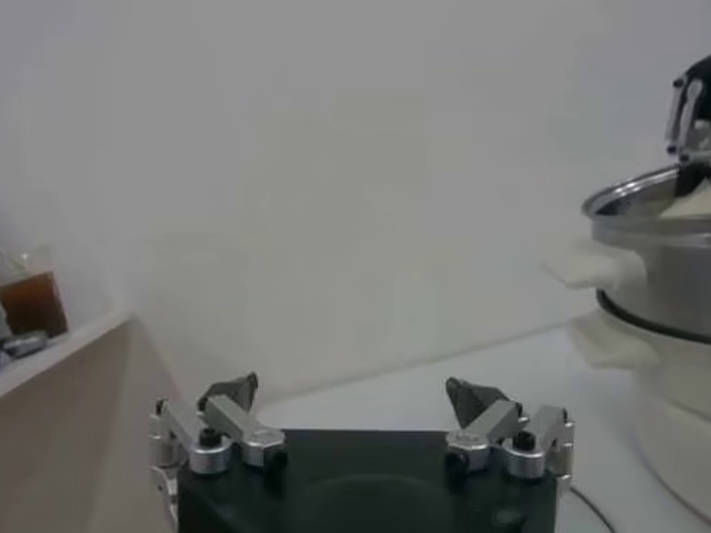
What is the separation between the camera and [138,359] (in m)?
0.706

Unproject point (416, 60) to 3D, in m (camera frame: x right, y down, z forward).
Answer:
(0.077, -0.264, 0.621)

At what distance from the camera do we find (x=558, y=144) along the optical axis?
2.091 ft

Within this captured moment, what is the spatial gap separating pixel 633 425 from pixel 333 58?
0.526 m

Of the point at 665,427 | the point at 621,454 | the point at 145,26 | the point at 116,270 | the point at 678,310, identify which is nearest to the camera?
the point at 678,310

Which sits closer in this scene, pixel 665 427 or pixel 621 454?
pixel 665 427

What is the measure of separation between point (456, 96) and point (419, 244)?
0.646 feet

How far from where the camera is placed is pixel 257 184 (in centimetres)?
65.0

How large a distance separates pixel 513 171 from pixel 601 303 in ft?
1.066

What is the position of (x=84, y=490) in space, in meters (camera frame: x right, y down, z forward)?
(-0.445, 0.367, 0.752)

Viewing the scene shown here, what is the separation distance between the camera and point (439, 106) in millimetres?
630

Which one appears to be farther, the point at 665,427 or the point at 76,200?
the point at 76,200

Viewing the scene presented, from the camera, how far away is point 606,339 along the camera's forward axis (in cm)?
33.5

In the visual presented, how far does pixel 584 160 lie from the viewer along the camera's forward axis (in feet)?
2.103

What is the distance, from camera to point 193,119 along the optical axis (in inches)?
25.08

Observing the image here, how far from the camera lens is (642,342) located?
0.311 m

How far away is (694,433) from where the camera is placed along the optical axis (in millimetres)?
302

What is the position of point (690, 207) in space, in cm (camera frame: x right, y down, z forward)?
(25.1, -4.4, 37.0)

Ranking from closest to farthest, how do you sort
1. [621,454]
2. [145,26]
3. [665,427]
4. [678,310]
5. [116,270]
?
1. [678,310]
2. [665,427]
3. [621,454]
4. [145,26]
5. [116,270]

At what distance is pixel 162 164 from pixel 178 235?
10.0cm

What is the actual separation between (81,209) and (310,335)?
1.228 ft

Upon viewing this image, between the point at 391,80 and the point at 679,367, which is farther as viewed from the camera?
the point at 391,80

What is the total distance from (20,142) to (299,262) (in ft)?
1.406
